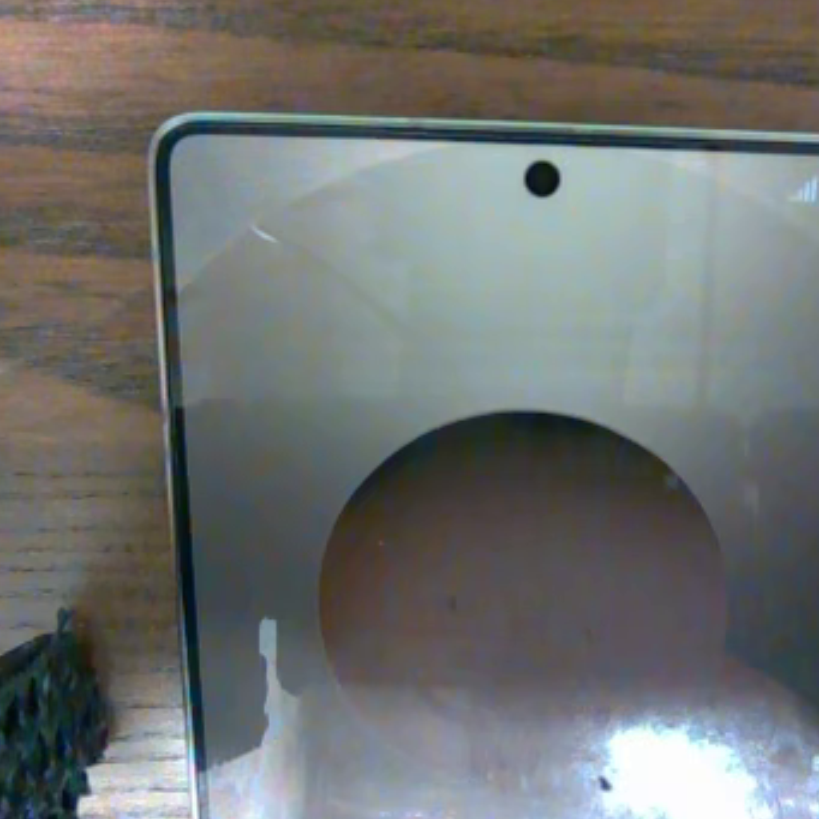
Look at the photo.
how far is the phone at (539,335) away from the gripper tips
Answer in millimetres. No need to be exact. Answer in JSON.
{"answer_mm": 43}

